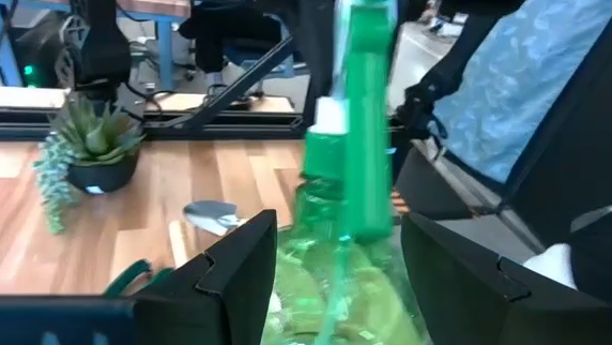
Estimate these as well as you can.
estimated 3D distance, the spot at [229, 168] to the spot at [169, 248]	0.189 m.
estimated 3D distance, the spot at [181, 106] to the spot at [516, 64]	2.002 m.
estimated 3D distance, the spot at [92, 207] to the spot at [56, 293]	0.132 m.
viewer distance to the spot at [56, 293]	0.355 m.
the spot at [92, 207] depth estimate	0.459 m.
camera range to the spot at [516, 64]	1.972 m.
